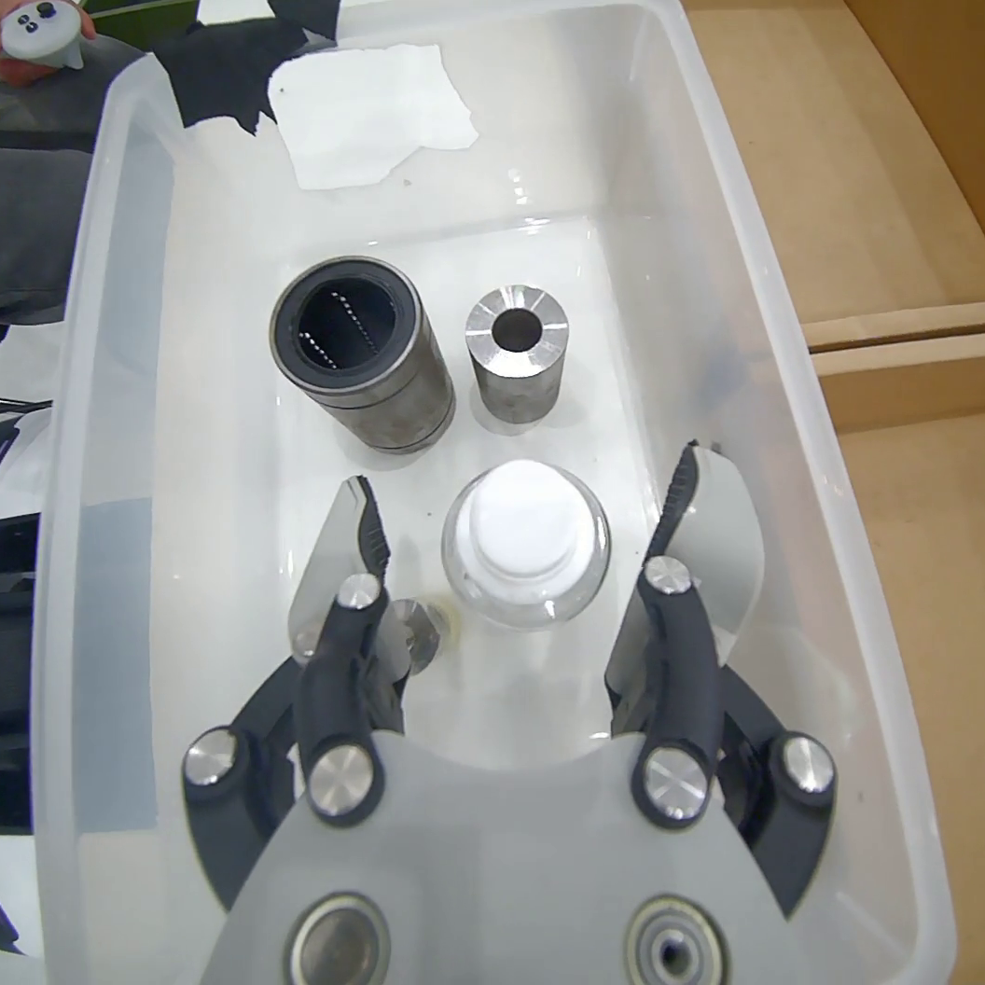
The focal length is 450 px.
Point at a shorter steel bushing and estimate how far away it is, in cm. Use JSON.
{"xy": [516, 368], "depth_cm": 16.0}
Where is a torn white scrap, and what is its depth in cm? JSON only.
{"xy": [365, 107], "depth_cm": 16.7}
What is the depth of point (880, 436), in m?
0.20
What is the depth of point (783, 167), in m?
0.24
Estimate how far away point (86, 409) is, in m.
0.11
